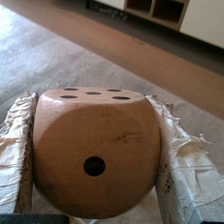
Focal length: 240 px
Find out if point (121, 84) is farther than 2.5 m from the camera No
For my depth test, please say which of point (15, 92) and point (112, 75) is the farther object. Point (112, 75)
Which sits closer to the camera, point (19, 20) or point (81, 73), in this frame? Point (81, 73)
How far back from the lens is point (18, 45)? 1.4 m
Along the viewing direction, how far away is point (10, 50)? 1.3 m
